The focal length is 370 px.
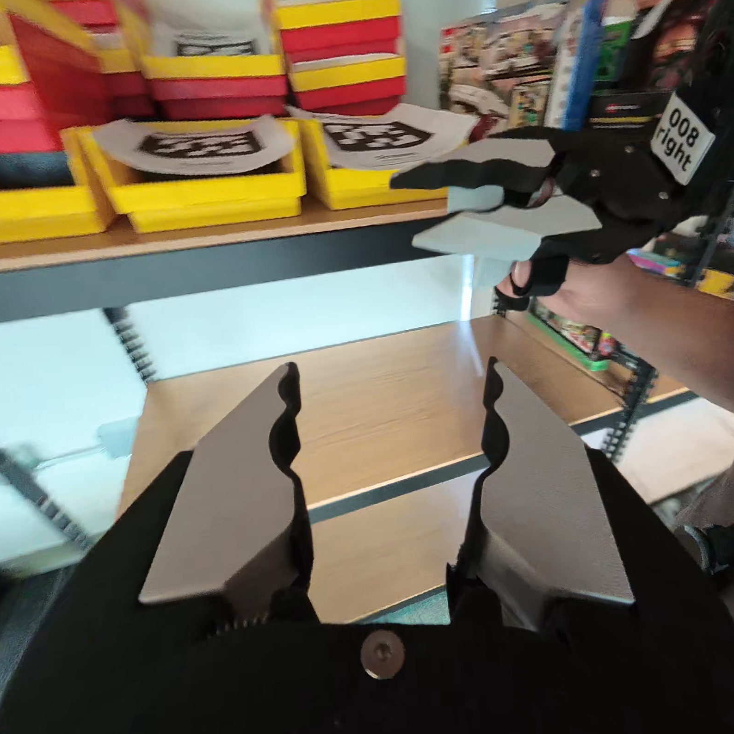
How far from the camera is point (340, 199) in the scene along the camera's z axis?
519mm

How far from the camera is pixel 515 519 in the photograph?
0.07 meters

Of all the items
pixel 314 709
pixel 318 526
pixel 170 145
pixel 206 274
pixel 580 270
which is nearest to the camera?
pixel 314 709

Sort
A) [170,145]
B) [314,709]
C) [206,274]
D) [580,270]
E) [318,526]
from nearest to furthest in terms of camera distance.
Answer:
[314,709] → [580,270] → [206,274] → [170,145] → [318,526]

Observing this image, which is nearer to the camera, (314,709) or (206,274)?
(314,709)

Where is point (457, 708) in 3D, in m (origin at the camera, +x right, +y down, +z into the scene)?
(0.011, 0.042, 0.041)

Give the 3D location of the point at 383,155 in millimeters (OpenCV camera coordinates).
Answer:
(26, -287, 538)

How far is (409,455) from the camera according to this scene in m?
0.83

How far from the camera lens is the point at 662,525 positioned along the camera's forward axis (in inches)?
2.55

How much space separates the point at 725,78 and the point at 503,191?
105 mm

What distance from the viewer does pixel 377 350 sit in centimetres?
123.3

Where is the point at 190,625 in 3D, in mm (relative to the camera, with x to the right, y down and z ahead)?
(-27, 40, 56)

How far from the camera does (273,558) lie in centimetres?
6.7

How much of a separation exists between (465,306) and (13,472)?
1.23m

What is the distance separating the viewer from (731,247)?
1054mm

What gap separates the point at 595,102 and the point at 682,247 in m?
0.38

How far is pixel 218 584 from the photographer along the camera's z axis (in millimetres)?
62

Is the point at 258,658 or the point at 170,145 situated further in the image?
the point at 170,145

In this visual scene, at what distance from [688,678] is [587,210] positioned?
216 millimetres

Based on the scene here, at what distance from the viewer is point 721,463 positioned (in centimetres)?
139.1

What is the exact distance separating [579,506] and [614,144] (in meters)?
0.25

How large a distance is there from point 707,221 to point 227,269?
2.786 ft

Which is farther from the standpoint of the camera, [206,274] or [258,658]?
[206,274]
